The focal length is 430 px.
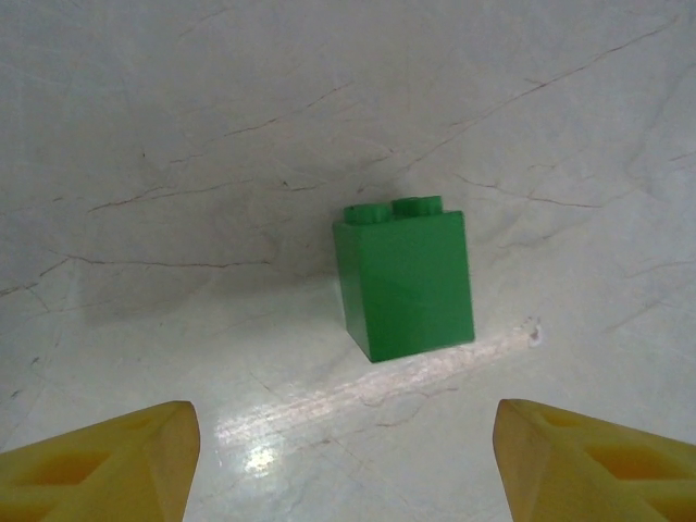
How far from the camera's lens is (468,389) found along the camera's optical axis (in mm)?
161

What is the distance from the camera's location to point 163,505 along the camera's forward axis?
7.7 centimetres

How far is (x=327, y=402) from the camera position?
0.492 ft

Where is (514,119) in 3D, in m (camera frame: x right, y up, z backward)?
(0.061, 0.051, -0.151)

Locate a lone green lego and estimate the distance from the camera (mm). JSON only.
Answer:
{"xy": [404, 280], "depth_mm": 116}

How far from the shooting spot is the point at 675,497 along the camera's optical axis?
0.186 ft

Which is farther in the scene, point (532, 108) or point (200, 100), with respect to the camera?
point (532, 108)

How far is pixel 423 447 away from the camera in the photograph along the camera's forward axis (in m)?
0.160

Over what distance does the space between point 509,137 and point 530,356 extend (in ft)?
0.272

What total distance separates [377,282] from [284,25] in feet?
0.278

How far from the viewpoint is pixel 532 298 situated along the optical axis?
0.529 feet

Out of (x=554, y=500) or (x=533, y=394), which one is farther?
(x=533, y=394)

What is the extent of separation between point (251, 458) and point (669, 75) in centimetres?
20.9

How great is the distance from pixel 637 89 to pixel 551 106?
1.47 inches

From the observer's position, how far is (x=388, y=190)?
14.5 centimetres

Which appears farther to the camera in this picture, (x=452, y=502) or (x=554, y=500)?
(x=452, y=502)

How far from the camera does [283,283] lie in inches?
5.57

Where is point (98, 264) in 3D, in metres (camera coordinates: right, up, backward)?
(-0.074, -0.001, -0.129)
